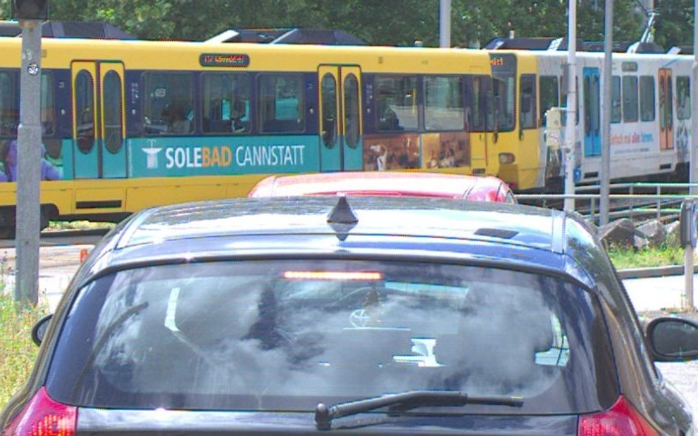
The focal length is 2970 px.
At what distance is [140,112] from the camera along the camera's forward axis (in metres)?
51.8

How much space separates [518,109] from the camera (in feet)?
203

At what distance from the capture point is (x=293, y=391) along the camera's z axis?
7.65 m

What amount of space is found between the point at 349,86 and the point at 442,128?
315cm

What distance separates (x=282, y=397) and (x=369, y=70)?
5079 centimetres

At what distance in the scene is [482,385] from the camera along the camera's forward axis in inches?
259

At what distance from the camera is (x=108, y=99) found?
5100 cm

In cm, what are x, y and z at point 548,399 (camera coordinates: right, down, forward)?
(50, 45, 744)

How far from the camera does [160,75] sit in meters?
52.2

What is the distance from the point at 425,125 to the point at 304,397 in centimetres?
5349

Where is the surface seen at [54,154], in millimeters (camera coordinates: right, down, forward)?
(-4947, -1062, 49853)

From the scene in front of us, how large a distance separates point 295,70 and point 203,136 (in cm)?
298

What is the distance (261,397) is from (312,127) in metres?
49.7

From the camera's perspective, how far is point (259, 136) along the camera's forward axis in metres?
54.5

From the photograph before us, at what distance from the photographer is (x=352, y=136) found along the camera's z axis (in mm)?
56872

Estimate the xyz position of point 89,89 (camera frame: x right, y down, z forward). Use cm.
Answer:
(-441, -218, 5058)

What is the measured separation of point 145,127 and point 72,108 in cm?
165

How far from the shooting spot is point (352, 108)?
56937mm
